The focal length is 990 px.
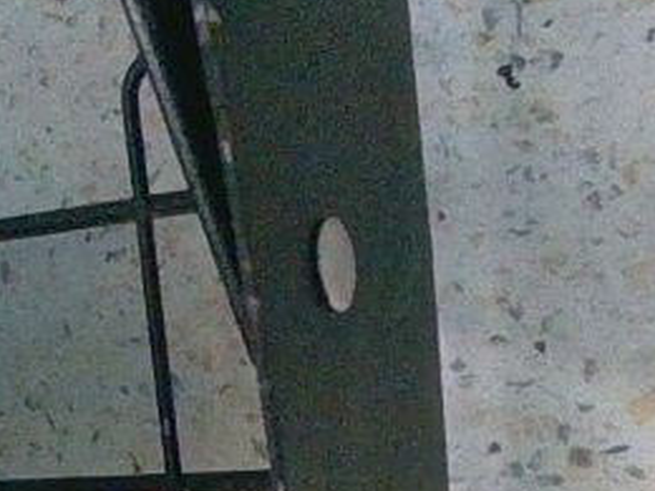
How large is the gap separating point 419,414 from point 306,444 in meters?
0.032

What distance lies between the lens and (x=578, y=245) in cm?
13.0

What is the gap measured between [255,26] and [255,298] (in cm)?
2.1

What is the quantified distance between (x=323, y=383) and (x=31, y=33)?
0.332 ft

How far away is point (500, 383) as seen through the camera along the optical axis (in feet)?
0.440

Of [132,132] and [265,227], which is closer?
[265,227]

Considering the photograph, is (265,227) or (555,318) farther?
(555,318)

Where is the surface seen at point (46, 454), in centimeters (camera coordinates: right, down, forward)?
(-4.7, 3.5, 16.3)

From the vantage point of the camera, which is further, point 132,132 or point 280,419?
point 132,132

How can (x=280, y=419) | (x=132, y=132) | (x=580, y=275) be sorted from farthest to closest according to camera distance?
(x=132, y=132)
(x=580, y=275)
(x=280, y=419)

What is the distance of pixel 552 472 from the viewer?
0.132 m

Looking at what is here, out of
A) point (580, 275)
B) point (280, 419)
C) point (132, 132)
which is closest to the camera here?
point (280, 419)

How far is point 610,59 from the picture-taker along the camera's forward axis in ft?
0.421

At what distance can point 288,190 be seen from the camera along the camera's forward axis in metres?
0.081

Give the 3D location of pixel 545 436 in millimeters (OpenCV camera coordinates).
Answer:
(30, 26, 132)

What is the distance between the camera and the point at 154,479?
0.510ft

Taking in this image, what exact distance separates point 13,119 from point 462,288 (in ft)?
0.260

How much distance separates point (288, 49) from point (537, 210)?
0.192 ft

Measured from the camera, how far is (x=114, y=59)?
0.156 metres

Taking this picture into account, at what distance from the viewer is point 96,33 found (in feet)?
0.516

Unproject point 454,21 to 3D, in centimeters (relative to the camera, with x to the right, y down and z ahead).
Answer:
(1.7, -3.0, 13.6)

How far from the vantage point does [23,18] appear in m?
0.163

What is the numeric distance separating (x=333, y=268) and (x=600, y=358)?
0.055m
